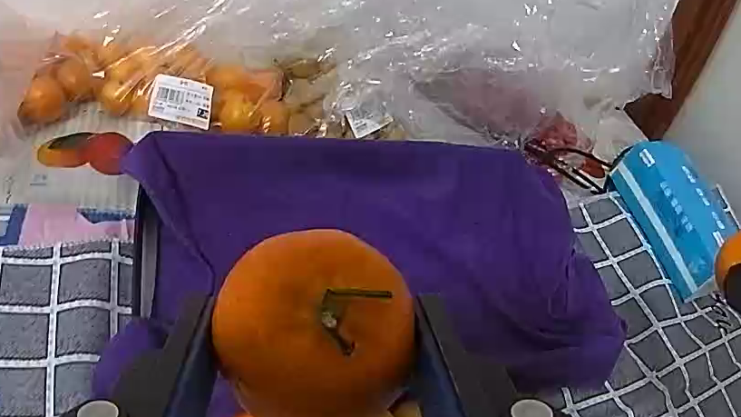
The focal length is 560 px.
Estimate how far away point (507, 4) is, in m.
0.41
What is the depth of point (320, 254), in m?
0.10
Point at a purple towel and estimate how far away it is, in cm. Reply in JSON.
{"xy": [470, 225], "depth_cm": 44.3}
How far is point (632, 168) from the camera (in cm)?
48.1
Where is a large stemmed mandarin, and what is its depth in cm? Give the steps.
Location: (314, 312)
Endpoints: (212, 332), (413, 332)
Apparent span = 413 - 212 = 201 px
Real span ≈ 3.7 cm
Distance from the camera = focal length × real span / apparent span = 560 × 3.7 / 201 = 10.3 cm
